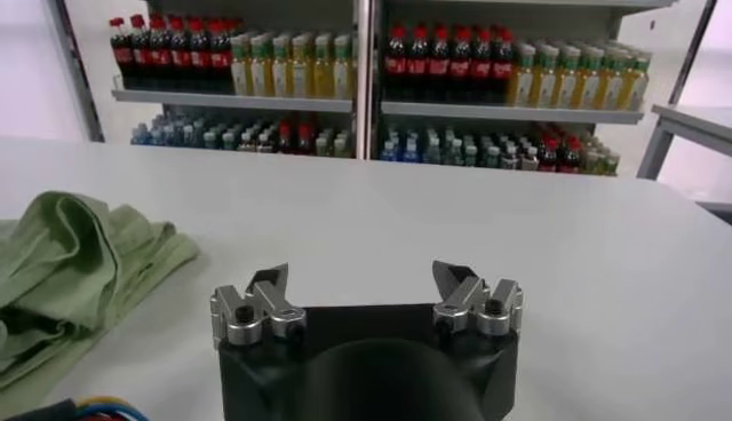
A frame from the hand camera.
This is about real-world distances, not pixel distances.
1. So how far is the point at (366, 52) from the point at (361, 132)?
0.25 metres
2. From where this photo was taken, how far away is the point at (174, 56)?
1.32 metres
3. I'd like the distance from the camera to the point at (279, 65).
1.30 metres
4. how far away is the point at (217, 143) from the camera in this shot
1.45 metres
